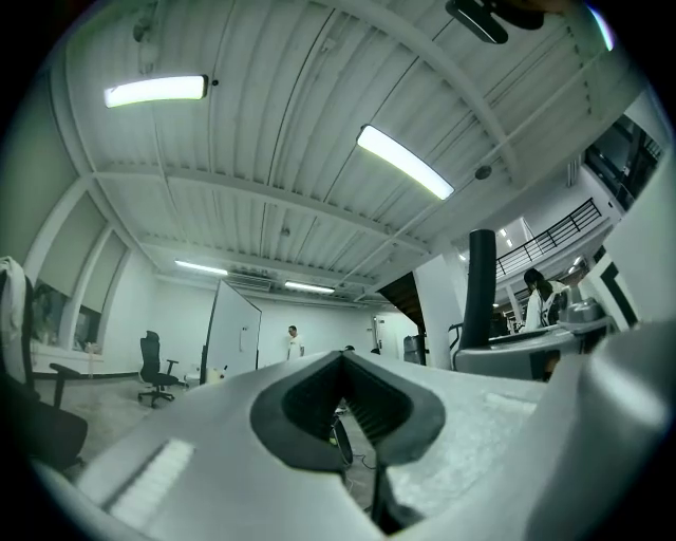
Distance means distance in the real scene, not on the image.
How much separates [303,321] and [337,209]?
3.219 metres

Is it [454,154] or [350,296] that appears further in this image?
[350,296]

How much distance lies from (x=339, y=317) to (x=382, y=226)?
321.4cm

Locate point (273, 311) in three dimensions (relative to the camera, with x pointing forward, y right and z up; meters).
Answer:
(3.925, -1.748, -1.046)

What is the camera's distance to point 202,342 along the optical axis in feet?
9.141

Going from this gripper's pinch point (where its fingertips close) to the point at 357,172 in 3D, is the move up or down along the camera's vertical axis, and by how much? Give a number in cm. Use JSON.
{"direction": "up", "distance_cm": 113.3}

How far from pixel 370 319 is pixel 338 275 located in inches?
89.61

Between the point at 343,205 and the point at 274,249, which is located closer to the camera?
the point at 343,205

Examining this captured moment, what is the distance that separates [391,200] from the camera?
1923 millimetres

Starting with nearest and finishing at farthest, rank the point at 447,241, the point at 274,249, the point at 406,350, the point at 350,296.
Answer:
1. the point at 447,241
2. the point at 274,249
3. the point at 406,350
4. the point at 350,296

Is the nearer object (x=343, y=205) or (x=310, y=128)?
(x=310, y=128)

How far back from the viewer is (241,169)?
141.0 cm

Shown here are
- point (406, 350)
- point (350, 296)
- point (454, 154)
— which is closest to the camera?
point (454, 154)

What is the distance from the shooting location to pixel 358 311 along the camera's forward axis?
196.51 inches

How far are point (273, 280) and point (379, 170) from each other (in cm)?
313.0

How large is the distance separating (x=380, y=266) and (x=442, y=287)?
136.8 cm

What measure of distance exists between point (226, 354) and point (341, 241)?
2.220 m

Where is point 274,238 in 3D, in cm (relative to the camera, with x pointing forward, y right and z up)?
(249.3, -108.6, 54.4)

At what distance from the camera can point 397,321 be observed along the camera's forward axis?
4.956 m

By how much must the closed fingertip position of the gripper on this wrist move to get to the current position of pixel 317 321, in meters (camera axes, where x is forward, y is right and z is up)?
(4.213, -0.640, -1.362)

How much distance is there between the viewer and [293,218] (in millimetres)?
2144

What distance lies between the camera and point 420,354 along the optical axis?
134.48 inches

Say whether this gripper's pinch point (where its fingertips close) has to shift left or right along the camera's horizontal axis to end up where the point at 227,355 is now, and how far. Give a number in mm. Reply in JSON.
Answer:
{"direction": "left", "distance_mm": 999}

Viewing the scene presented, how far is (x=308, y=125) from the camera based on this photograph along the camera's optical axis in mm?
1114

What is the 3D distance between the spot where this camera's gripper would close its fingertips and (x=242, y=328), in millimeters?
1825

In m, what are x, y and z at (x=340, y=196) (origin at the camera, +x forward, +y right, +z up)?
(1.856, 0.007, 0.927)

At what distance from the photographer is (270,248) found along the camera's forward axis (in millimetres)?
2747
